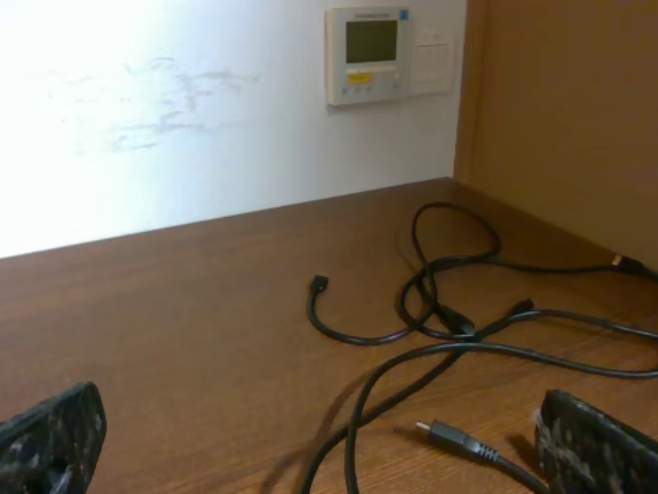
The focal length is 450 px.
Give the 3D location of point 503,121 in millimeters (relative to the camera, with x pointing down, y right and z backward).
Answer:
(-185, 258, -657)

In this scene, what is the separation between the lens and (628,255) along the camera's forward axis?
523 millimetres

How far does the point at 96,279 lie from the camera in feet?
1.618

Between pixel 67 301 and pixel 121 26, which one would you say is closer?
pixel 67 301

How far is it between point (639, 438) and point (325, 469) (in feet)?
0.807

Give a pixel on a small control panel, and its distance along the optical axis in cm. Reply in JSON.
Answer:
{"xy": [390, 51], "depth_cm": 63.1}

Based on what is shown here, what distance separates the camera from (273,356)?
37.9 cm

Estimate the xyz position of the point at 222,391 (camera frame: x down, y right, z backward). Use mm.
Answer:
(112, -82, -343)

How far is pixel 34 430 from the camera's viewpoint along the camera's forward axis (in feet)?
0.236

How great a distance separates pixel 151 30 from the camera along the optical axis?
0.509 m

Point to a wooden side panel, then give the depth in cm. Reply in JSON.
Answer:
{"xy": [614, 124], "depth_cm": 50.9}

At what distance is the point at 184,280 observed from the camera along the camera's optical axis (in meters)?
0.489

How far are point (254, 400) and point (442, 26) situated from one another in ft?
1.943

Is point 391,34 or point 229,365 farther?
point 391,34

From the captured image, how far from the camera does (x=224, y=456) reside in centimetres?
29.3

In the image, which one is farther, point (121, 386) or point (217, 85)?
point (217, 85)

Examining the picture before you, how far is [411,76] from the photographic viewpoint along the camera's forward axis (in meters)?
0.672

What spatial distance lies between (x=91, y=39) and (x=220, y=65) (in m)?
0.145

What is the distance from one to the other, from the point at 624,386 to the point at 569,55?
1.315 ft
